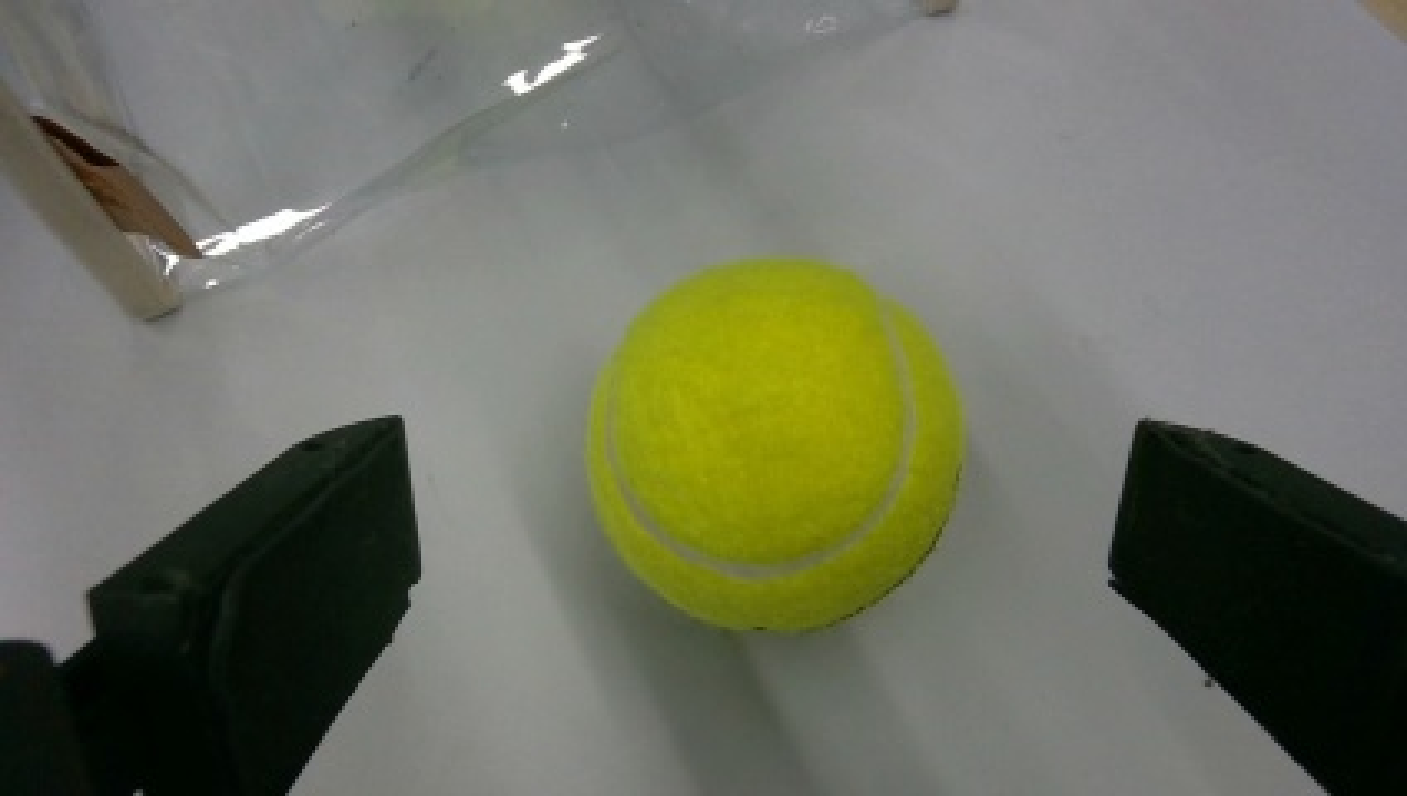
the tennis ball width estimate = 2.3 in
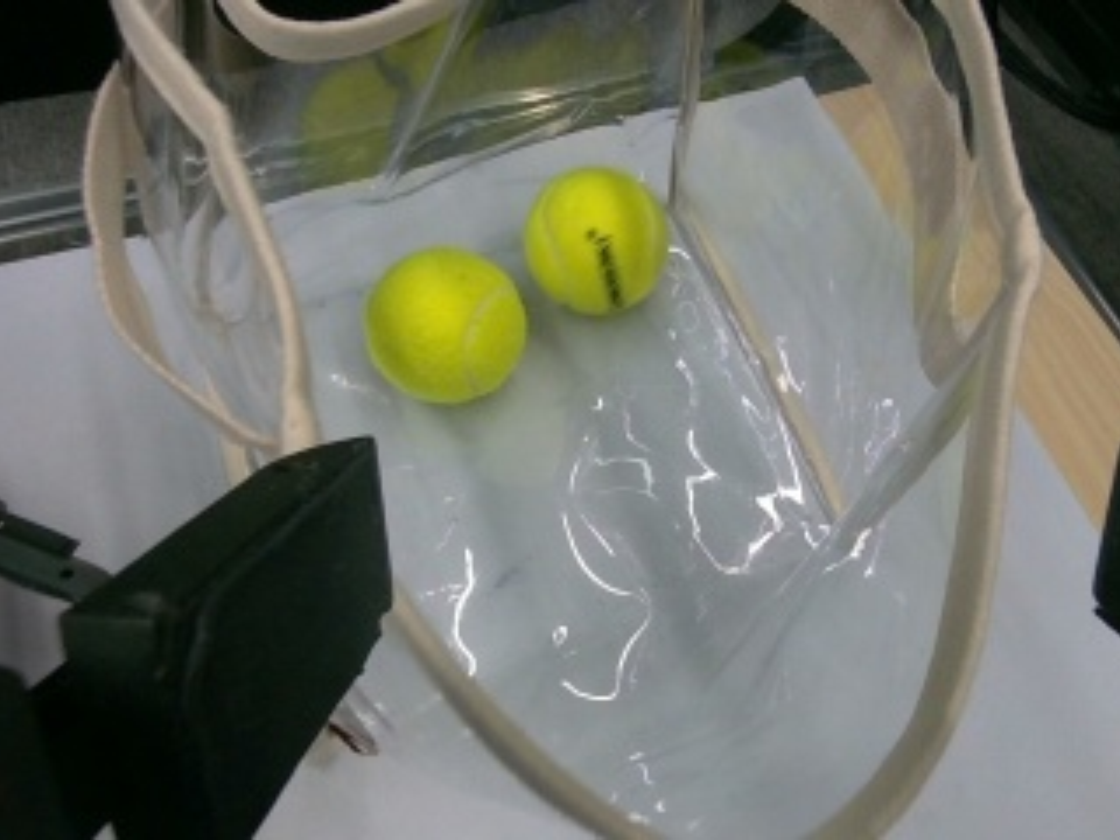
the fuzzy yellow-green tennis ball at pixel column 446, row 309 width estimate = 2.6 in
